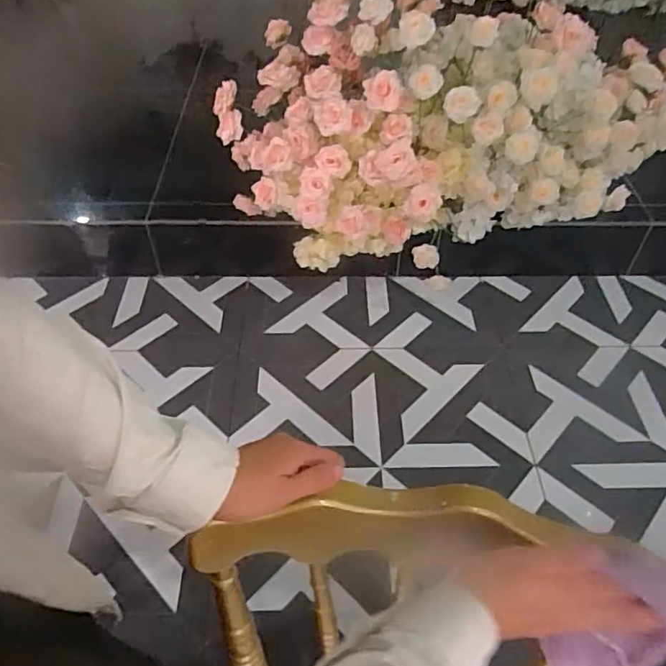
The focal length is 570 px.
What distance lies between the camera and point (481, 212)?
65.48 inches

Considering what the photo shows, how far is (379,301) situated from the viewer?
1862 millimetres

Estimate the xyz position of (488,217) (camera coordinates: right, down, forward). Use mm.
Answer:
(457, -340, 1665)

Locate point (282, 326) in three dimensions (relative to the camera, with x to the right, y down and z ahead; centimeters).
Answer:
(-15.3, -2.0, 174.1)

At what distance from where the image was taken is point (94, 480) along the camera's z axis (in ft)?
1.355

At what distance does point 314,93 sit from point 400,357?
2.577 feet

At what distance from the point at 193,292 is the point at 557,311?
1.207 metres

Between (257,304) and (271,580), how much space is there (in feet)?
2.820

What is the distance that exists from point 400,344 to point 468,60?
90.1 cm

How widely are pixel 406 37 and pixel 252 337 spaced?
0.913m

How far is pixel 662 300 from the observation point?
2.070 m

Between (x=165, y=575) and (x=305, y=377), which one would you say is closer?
(x=165, y=575)

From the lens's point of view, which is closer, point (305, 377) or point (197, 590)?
point (197, 590)

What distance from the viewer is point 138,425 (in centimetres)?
40.0

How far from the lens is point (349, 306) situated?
184.0 centimetres

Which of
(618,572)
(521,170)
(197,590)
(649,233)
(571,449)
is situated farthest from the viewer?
(649,233)

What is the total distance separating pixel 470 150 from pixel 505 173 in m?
0.125

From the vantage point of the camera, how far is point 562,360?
1760 mm

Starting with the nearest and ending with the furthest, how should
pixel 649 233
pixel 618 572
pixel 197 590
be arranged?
1. pixel 618 572
2. pixel 197 590
3. pixel 649 233

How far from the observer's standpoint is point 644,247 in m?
2.090

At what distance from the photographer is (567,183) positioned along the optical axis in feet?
5.730

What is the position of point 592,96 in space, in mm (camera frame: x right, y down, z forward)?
(757, -691, 1642)

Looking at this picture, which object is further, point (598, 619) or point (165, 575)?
point (165, 575)
